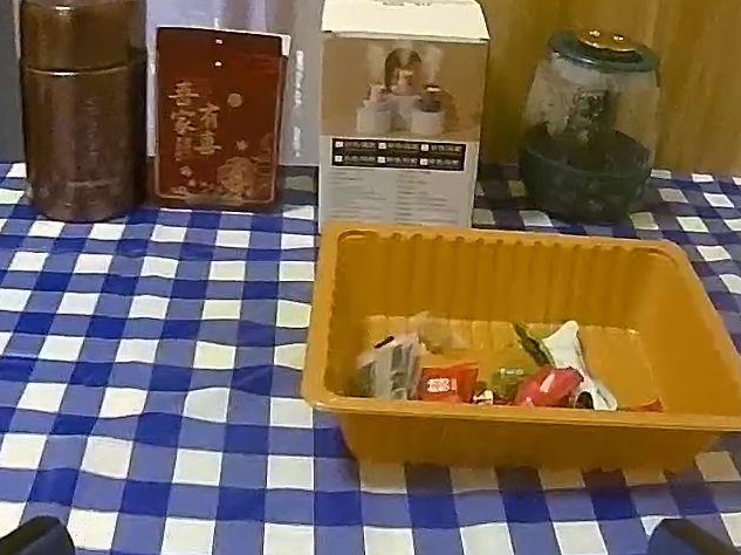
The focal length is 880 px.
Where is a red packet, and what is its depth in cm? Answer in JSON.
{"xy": [219, 81], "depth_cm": 70.8}
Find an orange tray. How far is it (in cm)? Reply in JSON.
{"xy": [654, 340], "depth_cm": 63.0}
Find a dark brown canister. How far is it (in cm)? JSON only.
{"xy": [82, 28], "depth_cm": 66.0}
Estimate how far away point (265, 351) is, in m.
0.612
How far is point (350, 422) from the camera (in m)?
0.499
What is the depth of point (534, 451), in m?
0.516
